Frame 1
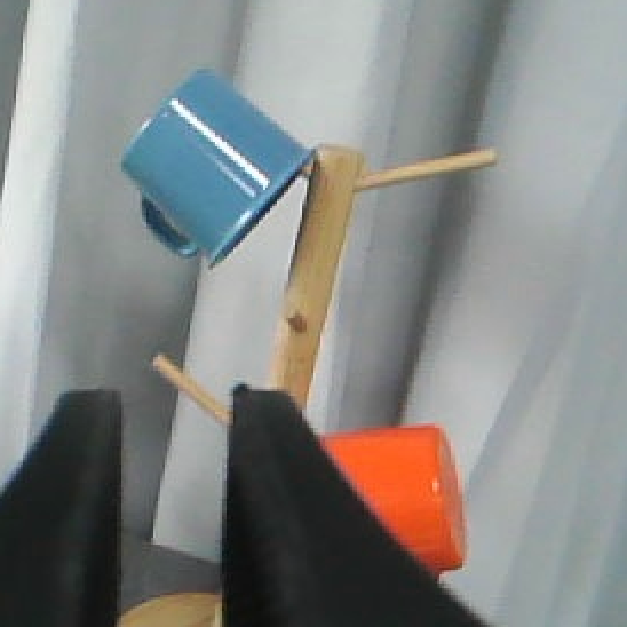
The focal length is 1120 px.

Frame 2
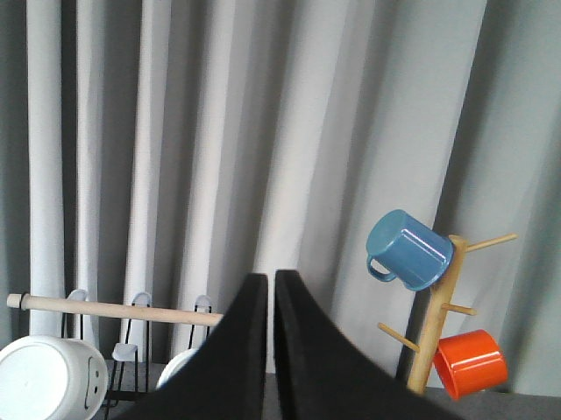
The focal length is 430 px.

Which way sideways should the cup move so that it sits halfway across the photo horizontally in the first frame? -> right
